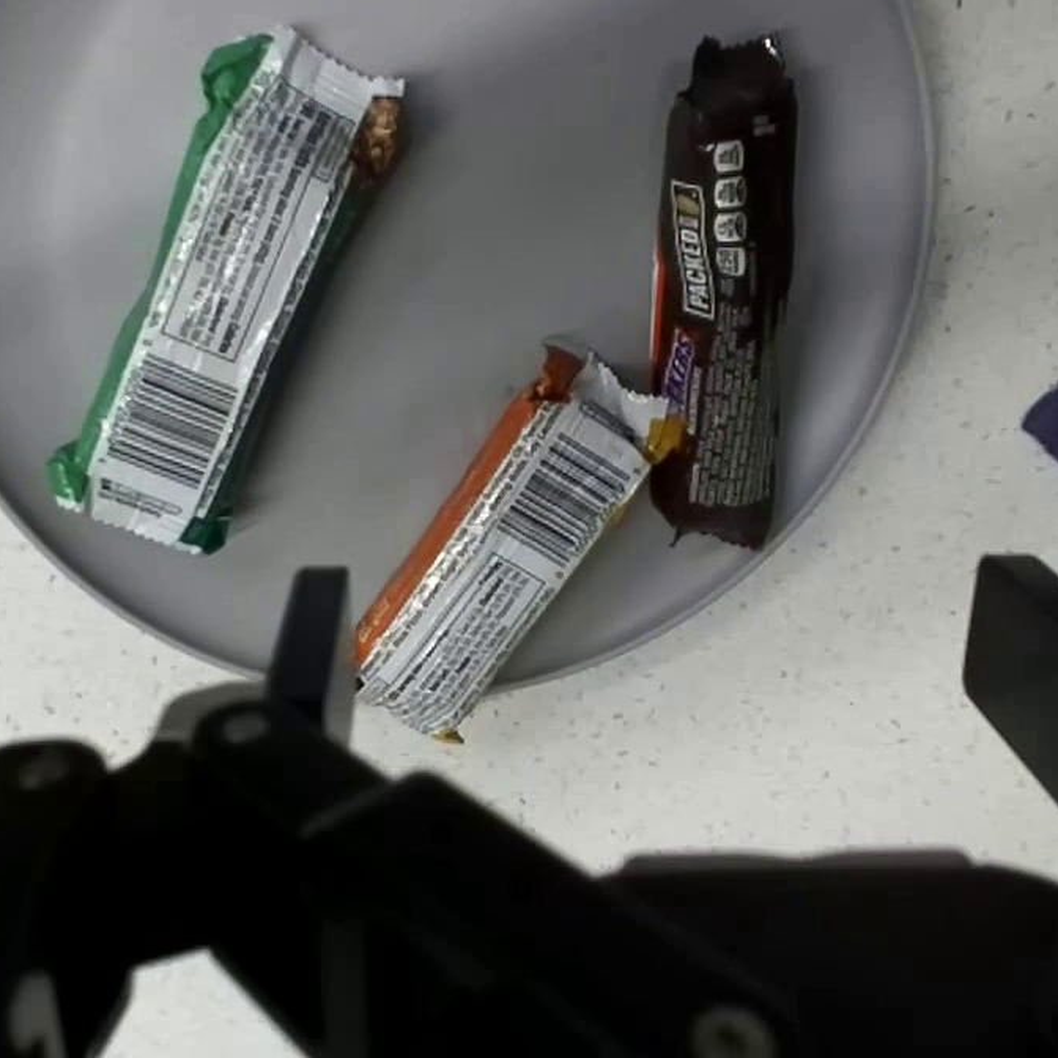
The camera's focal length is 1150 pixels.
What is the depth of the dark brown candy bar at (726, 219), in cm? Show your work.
Real span ≈ 12.8 cm
Edges: (705, 533), (738, 44)
Span in the image = √((738 − 705)² + (533 − 44)²) = 490 px
Distance from the camera = focal length × real span ÷ span in the image = 1150 × 12.8 ÷ 490 = 30.0 cm
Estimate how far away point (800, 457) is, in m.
0.34
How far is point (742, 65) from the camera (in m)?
0.28
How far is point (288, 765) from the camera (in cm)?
10.6
